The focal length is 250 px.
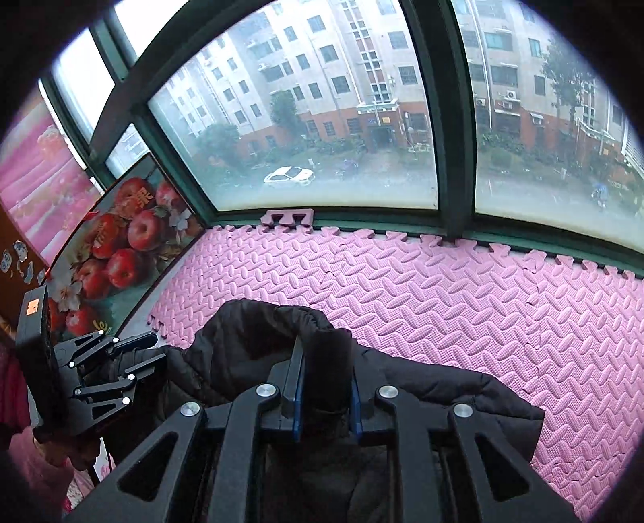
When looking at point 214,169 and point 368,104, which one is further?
point 214,169

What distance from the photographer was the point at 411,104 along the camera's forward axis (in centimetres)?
22.3

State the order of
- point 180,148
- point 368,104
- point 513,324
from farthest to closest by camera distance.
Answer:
1. point 180,148
2. point 368,104
3. point 513,324

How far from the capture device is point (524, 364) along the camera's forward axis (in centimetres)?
17.2

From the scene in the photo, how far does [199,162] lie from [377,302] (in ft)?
1.496

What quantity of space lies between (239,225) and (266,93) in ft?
0.985

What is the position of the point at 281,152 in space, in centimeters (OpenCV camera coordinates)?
(-6.4, -19.5, 36.4)

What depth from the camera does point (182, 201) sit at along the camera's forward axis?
0.490 metres

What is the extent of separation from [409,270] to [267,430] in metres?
0.271

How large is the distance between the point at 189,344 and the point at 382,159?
15.52 inches

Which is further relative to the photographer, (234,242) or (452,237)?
(234,242)

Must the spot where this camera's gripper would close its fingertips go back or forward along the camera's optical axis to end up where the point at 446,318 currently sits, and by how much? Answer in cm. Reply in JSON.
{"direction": "forward", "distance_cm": 11.1}

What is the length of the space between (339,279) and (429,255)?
0.407 feet

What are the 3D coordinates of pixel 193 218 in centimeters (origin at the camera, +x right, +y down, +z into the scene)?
(-30.7, -13.2, 52.9)

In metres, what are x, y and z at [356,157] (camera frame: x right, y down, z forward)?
(0.050, -0.163, 0.322)

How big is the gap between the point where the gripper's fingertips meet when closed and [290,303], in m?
0.199

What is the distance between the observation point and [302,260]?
0.369 m

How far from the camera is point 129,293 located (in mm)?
445

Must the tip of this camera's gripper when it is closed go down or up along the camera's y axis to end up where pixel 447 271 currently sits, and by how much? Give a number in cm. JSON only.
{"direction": "up", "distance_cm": 3.8}

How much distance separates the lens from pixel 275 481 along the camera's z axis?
13.3 cm

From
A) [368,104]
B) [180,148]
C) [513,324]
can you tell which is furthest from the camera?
[180,148]

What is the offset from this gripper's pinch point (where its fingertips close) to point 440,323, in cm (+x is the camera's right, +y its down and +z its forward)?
(12.7, 1.7, 11.1)

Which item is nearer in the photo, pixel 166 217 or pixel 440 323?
pixel 440 323

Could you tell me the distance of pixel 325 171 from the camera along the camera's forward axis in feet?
1.202

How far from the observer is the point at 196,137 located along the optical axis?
0.389 m

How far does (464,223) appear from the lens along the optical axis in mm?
296

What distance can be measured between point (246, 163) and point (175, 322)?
0.316 metres
